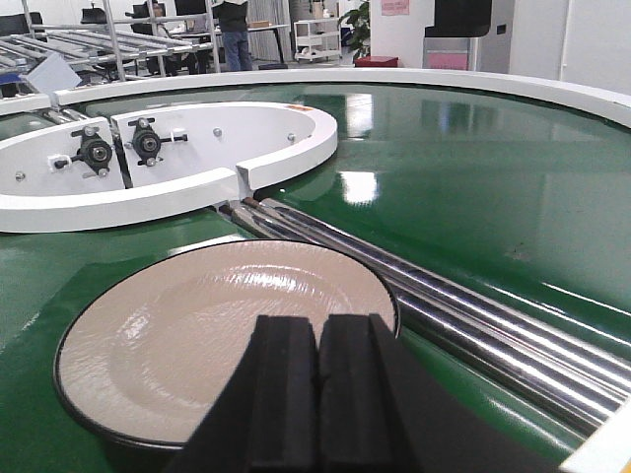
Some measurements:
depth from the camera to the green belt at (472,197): 60.7 centimetres
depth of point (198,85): 152.7 centimetres
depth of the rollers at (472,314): 38.7 centimetres
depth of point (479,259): 46.5 centimetres
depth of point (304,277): 39.3 centimetres
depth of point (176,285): 39.4 centimetres
